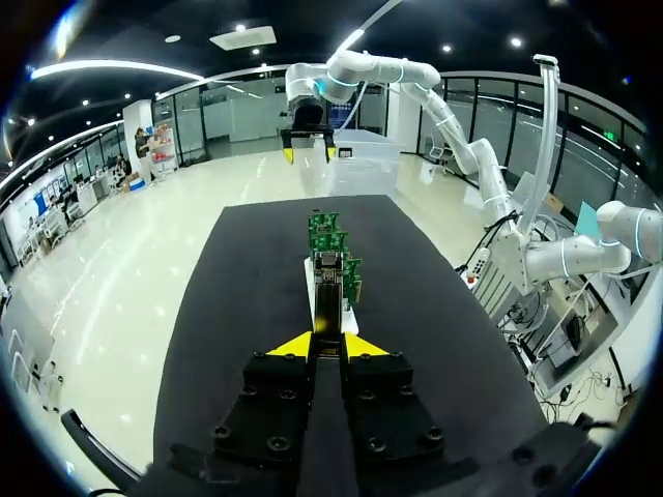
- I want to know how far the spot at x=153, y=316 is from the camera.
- Approx. 3.9 ft
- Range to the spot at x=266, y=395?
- Approx. 0.2 ft
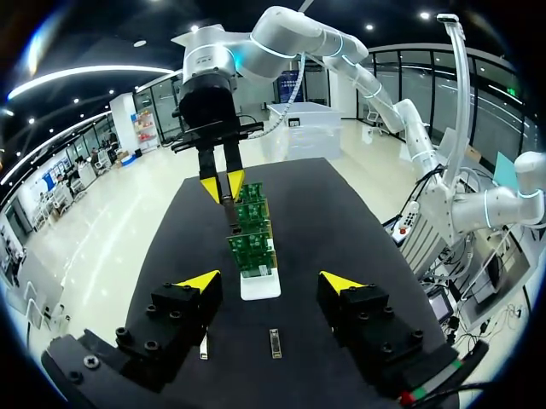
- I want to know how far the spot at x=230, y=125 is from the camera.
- Approx. 0.7 ft
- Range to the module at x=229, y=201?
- Approx. 0.7 ft
